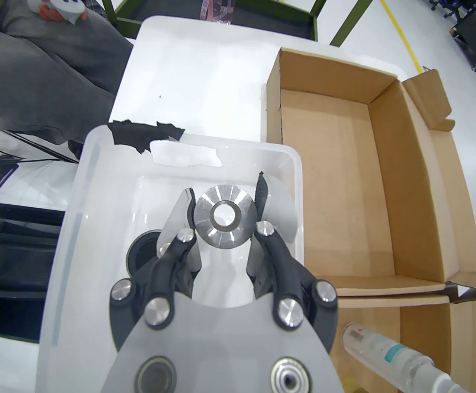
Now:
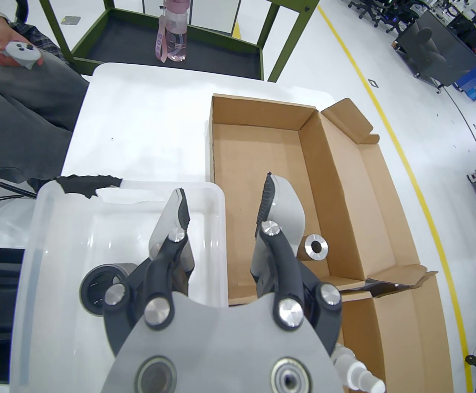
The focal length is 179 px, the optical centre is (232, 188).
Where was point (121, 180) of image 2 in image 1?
[183, 131]
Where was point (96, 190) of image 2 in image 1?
[151, 143]
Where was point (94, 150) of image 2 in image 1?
[141, 108]
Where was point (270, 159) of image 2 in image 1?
[336, 133]
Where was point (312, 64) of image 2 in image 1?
[363, 43]
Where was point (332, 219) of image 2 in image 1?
[407, 210]
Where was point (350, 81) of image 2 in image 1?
[403, 66]
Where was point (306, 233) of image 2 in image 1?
[372, 223]
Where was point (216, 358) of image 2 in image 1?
on the gripper
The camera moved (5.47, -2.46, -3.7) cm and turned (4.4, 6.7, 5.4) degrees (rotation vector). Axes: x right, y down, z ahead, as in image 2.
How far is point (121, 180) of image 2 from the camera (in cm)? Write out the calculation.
Match in image 1: (183, 131)
Lens distortion: small
With the camera's turn undone = (183, 131) rotated by (-4.4, -6.7, -5.4) degrees = (156, 150)
Parallax in x = 156 - 121 = 35 px
Pixels from centre = 156 - 232 = -76 px
Depth = (focal length × move right - pixels from centre × move ahead) / parallax = (179 × 5.47 - (-76) × (-3.7)) / 35 = (979.13 - 281.2) / 35 = 697.93 / 35 = 19.9 cm
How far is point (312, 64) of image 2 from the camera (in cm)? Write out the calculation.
Match in image 1: (363, 43)
Lens distortion: too large to triangulate
Depth ≈ 163.3 cm
